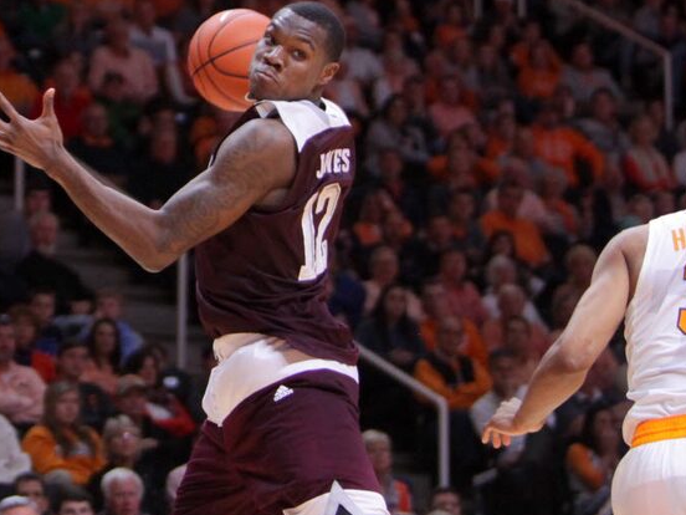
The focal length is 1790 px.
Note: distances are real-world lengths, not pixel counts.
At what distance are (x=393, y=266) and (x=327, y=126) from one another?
7.52 metres

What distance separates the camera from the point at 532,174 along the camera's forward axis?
14.7 meters

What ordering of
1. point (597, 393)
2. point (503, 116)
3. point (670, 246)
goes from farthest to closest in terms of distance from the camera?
1. point (503, 116)
2. point (597, 393)
3. point (670, 246)

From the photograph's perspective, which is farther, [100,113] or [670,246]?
[100,113]

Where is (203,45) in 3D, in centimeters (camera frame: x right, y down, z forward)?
(-47, -72, 607)

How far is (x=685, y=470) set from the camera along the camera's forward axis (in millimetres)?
4308

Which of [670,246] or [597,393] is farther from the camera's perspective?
[597,393]

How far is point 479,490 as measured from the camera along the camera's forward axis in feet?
36.8

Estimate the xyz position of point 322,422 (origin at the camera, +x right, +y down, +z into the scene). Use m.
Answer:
(-0.06, 0.45, 4.85)

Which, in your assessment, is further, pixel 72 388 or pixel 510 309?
pixel 510 309

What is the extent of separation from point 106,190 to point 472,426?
7114 mm

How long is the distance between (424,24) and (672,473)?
12425 mm

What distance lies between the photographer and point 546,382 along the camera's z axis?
460cm

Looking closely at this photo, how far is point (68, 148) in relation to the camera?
41.7 feet

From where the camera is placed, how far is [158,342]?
1202cm

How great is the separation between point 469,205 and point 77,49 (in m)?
3.20

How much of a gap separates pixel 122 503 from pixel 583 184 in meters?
6.91

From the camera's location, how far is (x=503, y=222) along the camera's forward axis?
13984 mm

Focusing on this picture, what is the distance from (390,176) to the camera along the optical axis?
1366 cm

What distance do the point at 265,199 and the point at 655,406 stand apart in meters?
1.23

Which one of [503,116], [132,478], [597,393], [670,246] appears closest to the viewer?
[670,246]

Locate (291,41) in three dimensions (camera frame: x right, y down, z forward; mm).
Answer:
(-149, -624, 5192)

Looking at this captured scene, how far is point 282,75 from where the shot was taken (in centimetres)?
518
